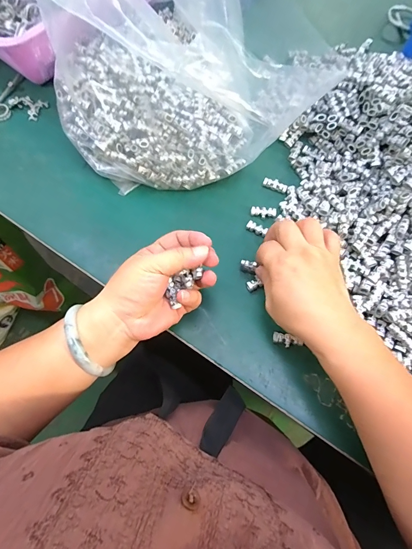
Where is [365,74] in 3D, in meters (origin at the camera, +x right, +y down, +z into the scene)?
(0.193, -0.242, 0.381)

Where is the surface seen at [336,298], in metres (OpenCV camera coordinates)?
(0.110, 0.020, 0.264)

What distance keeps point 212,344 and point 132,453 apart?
139mm

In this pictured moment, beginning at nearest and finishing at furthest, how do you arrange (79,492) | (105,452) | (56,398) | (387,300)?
(79,492) → (105,452) → (56,398) → (387,300)

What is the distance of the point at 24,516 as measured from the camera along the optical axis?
0.157m

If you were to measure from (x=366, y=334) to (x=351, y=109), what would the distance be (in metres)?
0.287

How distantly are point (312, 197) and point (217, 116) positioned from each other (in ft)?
0.502

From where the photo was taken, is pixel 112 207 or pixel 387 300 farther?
pixel 112 207

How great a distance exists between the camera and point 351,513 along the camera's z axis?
0.438 m

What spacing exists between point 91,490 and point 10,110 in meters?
0.464

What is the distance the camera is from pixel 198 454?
24.8 centimetres

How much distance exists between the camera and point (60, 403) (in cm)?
27.7

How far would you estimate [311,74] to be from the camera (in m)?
0.434

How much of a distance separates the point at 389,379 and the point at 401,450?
0.164 feet

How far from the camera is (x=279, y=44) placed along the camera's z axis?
46.6 centimetres

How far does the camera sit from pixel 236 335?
0.330 m

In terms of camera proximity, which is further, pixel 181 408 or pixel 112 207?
pixel 112 207

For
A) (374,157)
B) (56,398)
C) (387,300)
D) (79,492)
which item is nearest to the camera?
(79,492)

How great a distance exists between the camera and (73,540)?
153 millimetres

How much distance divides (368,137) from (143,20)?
276 millimetres

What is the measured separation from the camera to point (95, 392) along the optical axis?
455 mm

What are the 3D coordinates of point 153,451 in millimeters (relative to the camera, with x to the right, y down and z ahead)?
(-36, 123, 218)

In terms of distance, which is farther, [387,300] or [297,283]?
[387,300]
